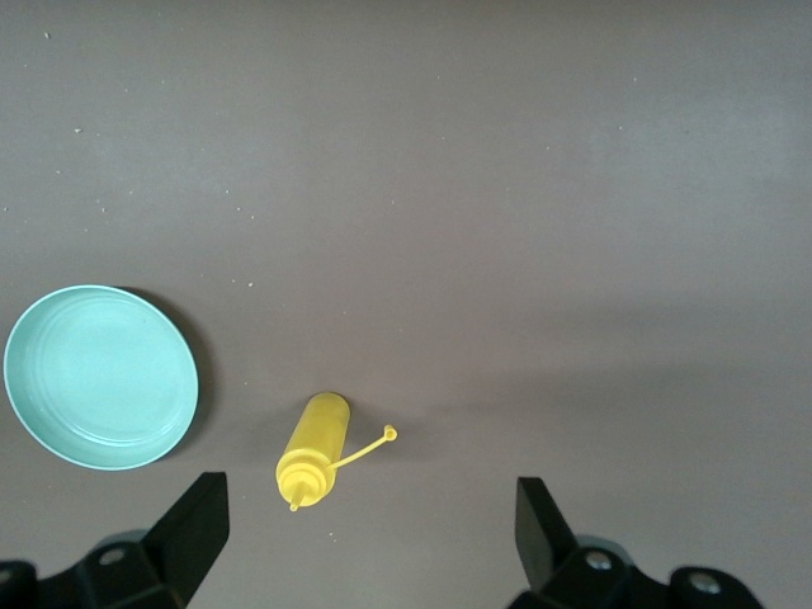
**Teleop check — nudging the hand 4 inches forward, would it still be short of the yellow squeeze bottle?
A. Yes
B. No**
A

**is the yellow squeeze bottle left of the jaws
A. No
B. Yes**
B

